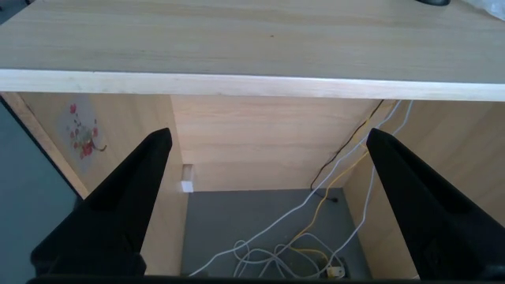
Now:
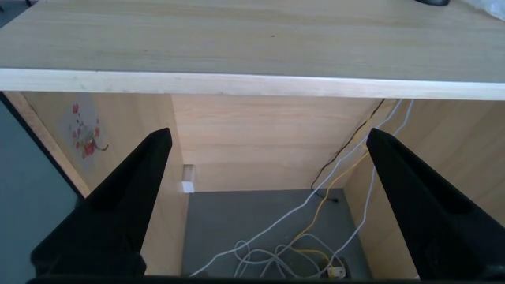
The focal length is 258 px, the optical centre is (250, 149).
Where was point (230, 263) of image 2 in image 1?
[230, 262]
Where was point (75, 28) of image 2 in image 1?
[72, 27]
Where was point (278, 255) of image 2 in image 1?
[278, 255]
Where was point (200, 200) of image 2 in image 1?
[200, 200]
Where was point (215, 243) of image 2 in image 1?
[214, 243]
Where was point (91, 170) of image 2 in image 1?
[90, 171]
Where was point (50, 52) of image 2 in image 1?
[46, 52]
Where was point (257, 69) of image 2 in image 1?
[255, 69]
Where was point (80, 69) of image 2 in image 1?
[76, 69]
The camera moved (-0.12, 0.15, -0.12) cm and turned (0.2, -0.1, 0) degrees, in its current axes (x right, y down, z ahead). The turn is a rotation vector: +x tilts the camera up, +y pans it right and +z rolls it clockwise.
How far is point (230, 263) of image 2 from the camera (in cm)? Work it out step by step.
Match in image 1: (230, 262)
Lens distortion: small
Corrected for the turn = (230, 262) rotated by (-0.2, 0.1, 0) degrees = (230, 263)
Disparity in x = 230 − 230 = 0 px, too small to triangulate
Depth ≈ 100.1 cm
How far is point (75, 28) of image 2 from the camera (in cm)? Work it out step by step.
Match in image 1: (72, 27)
Lens distortion: small
Corrected for the turn = (72, 27) rotated by (-0.2, 0.1, 0) degrees = (73, 28)
Disparity in x = 73 − 75 = -2 px, too small to triangulate
Depth ≈ 21.9 cm
